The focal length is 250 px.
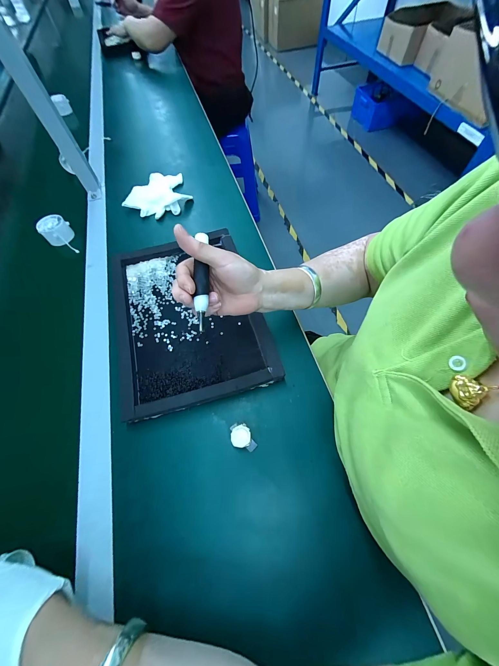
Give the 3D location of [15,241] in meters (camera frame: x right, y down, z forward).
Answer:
(-1.331, -0.522, 1.413)

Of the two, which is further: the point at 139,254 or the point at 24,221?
the point at 24,221

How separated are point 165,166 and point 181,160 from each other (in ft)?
0.14

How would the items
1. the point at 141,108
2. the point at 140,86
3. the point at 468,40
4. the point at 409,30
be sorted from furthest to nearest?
the point at 409,30
the point at 468,40
the point at 140,86
the point at 141,108

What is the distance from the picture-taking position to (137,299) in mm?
418

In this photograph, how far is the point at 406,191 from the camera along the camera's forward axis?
5.757 feet

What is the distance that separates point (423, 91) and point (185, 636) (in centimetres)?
255.6

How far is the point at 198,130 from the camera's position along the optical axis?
711 mm

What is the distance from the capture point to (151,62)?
989 mm

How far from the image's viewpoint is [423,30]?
1.54 m

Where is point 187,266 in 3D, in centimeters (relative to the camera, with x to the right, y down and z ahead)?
(-7.1, -7.7, 28.4)

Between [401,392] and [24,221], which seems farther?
[24,221]

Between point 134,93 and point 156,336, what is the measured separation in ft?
3.28

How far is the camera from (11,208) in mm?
1371

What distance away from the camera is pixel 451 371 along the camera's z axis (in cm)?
19.3

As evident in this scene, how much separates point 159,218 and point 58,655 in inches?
23.50

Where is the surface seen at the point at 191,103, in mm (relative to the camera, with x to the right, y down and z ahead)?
(-189, -745, 805)

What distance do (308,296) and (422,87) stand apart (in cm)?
222.9

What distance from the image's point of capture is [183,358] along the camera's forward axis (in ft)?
1.19

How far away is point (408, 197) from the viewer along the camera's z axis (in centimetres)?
170.5

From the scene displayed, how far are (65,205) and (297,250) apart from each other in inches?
60.47

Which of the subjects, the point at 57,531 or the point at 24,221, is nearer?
the point at 57,531

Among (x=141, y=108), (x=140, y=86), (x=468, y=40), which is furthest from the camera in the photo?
(x=468, y=40)
